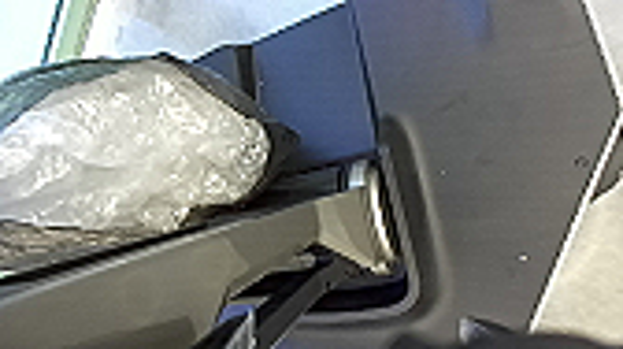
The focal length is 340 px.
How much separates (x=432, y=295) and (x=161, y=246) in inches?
11.92

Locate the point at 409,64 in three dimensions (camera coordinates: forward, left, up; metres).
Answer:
(0.394, -0.117, 0.129)

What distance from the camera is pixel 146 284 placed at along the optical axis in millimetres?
131

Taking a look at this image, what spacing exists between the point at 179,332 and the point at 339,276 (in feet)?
0.533

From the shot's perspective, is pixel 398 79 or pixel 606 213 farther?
pixel 606 213

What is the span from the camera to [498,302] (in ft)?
1.099

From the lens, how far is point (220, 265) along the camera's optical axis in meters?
0.165

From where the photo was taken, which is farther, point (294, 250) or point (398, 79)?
point (398, 79)

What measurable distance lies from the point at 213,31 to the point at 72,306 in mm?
881

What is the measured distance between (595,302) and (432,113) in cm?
46.0

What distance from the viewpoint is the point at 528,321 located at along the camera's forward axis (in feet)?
1.067

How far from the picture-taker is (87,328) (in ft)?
0.376

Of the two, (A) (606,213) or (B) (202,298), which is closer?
(B) (202,298)

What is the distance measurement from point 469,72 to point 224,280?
0.338 m

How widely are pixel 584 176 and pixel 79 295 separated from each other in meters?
0.399

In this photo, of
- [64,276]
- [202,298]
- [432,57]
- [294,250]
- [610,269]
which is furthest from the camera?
[610,269]

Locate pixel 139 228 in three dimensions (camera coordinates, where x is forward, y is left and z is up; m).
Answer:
(0.226, 0.116, -0.037)

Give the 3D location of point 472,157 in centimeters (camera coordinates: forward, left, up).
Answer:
(35.5, -17.2, 1.7)

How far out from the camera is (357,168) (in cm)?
34.0

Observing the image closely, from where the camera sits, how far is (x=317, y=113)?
1.534ft

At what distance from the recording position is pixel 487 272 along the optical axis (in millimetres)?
342

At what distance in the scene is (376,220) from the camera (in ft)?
1.048

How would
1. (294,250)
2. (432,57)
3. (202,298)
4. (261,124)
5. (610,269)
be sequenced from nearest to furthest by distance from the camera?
(202,298) < (294,250) < (261,124) < (432,57) < (610,269)
